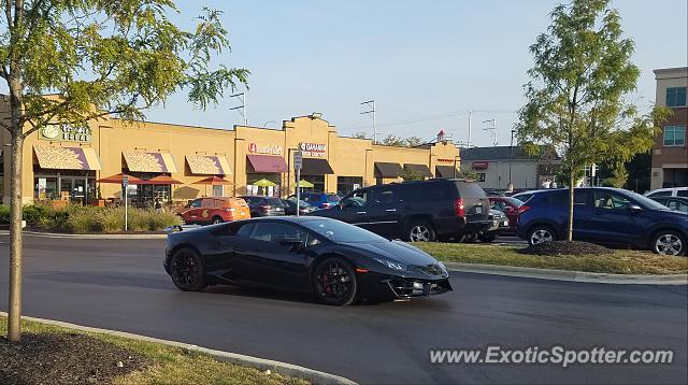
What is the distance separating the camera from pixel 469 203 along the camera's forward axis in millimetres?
17016

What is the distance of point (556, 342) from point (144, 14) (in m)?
5.36

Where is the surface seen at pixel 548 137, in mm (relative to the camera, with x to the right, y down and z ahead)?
(4687, -1267, 14430)

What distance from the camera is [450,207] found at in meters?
16.8

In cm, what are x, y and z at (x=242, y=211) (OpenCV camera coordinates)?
(-474, 88, 2942)

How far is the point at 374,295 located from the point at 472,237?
9364 millimetres

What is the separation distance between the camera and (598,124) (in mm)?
13898

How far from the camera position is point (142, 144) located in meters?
43.1

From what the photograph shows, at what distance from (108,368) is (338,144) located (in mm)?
52792

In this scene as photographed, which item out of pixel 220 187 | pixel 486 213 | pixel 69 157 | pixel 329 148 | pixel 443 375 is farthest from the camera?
pixel 329 148

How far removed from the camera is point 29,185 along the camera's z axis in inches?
1465

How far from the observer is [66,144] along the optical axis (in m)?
39.2

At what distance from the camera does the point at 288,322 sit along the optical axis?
8.12 m

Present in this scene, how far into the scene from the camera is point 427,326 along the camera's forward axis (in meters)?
7.74

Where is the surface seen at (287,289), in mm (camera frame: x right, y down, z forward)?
(-871, 1502, 9734)

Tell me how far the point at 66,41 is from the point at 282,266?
5323 millimetres

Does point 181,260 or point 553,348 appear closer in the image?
point 553,348

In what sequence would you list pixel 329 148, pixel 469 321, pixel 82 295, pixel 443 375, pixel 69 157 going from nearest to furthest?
1. pixel 443 375
2. pixel 469 321
3. pixel 82 295
4. pixel 69 157
5. pixel 329 148

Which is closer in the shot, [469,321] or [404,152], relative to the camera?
[469,321]

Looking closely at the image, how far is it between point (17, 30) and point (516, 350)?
18.3 ft

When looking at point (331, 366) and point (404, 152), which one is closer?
point (331, 366)

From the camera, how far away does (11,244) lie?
556cm

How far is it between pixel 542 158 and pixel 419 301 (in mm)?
7038
